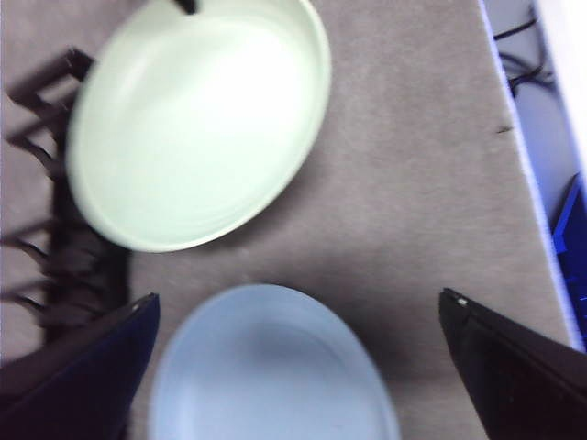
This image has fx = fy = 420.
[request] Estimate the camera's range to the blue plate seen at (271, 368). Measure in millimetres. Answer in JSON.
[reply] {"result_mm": 319}
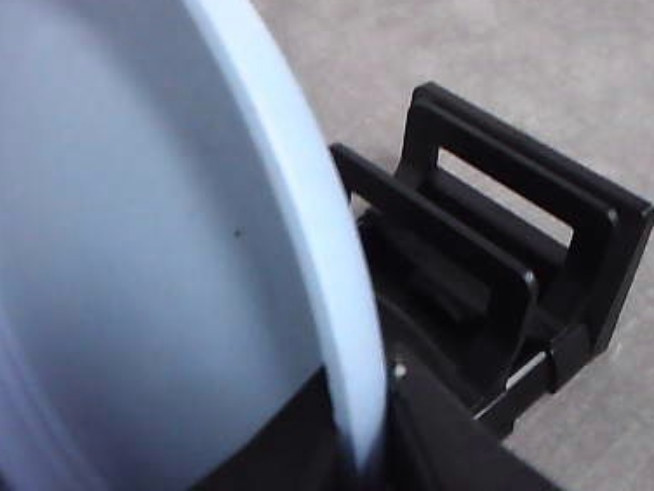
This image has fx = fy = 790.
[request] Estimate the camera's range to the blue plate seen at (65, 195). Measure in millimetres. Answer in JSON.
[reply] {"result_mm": 184}
